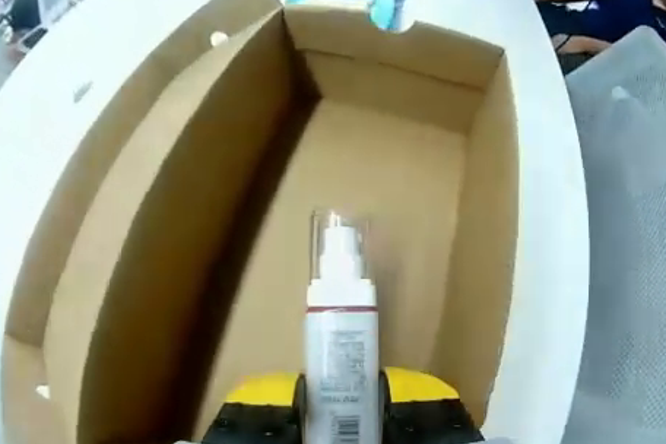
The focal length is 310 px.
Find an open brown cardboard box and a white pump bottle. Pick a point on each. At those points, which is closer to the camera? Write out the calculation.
Open brown cardboard box: pixel (157, 253), depth ≈ 12.8 cm
White pump bottle: pixel (341, 355), depth ≈ 10.7 cm
Compare the depths: 10.7 < 12.8
Answer: white pump bottle
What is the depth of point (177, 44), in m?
0.22
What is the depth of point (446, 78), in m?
0.19
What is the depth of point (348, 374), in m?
0.10
